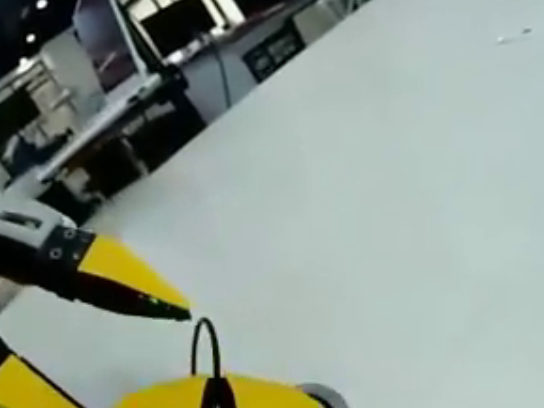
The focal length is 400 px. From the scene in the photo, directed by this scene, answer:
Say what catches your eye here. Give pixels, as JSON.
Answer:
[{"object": "thin black rubber ring", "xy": [198, 350]}]

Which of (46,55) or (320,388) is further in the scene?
(46,55)

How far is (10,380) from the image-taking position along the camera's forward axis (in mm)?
106

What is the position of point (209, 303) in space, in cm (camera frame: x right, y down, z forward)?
(-4.0, 6.6, 25.4)

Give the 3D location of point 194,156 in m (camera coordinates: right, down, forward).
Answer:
(-0.107, -0.065, 0.546)

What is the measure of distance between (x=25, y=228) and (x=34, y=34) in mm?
4786

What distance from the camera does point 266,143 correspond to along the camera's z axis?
44.5 cm

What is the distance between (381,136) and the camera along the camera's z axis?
1.069 feet

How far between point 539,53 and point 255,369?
35.3 centimetres

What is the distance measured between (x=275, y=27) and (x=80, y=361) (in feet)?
6.519

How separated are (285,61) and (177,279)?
6.202 feet

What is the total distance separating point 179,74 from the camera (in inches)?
28.67

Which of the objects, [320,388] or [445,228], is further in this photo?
[445,228]

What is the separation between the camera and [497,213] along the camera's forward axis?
19.0 cm

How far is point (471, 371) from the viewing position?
0.133 meters

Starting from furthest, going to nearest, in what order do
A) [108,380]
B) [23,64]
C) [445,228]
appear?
[23,64], [108,380], [445,228]

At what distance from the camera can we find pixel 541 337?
0.409 ft

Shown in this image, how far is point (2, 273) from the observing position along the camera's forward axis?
0.158 metres
